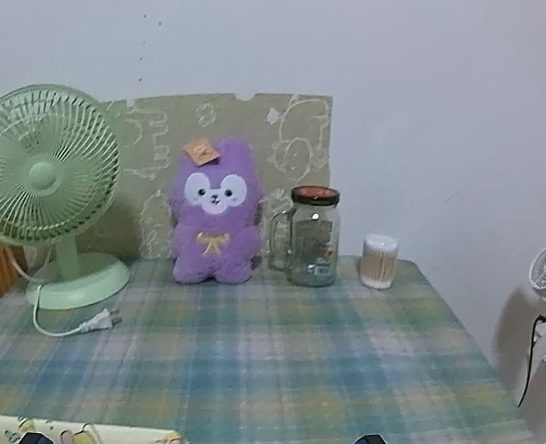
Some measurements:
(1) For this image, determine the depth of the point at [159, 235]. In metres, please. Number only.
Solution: 0.709
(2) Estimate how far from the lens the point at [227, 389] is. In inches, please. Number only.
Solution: 15.7
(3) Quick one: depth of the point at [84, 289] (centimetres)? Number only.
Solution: 56.6
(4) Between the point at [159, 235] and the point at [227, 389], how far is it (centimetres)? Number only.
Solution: 37.7
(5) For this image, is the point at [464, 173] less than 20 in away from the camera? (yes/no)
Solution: no
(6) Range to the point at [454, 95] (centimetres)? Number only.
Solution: 67.4
